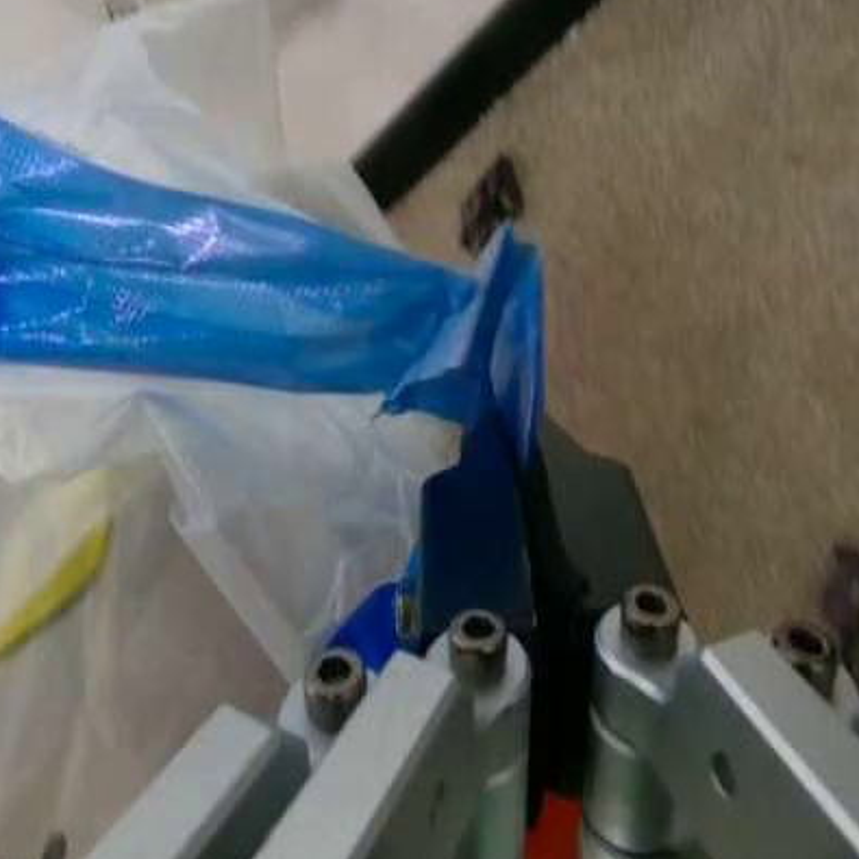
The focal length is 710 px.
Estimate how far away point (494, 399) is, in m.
0.131
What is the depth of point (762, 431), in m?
0.385
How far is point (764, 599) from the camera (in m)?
0.363
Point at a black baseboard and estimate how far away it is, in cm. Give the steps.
Location: (494, 44)
Edge pixels: (489, 17), (534, 62)
Apparent size = √((534 − 489)² + (62 − 17)²) = 64 px
Actual size ≈ 4.6 cm
Depth = focal length × actual size ÷ apparent size = 710 × 4.6 ÷ 64 = 51.0 cm
